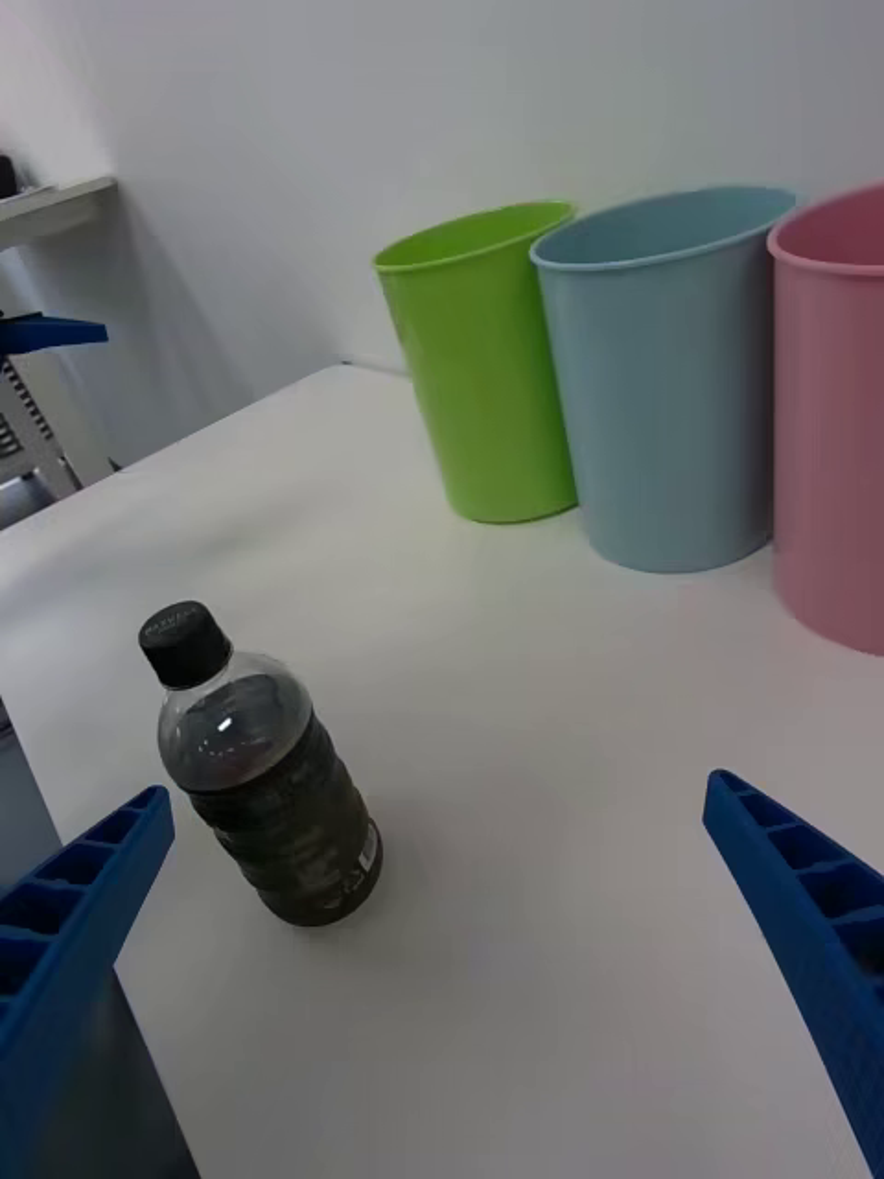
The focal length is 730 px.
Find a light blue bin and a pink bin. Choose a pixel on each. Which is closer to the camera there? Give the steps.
Light blue bin: pixel (674, 371), depth: about 42.6 cm
Pink bin: pixel (837, 415), depth: about 35.3 cm
Comparison: 35.3 < 42.6
Closer: pink bin
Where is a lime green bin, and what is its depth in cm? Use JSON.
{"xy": [483, 356], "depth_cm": 53.5}
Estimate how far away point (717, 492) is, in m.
0.476
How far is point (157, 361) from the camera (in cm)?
172.5
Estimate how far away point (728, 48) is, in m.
0.487
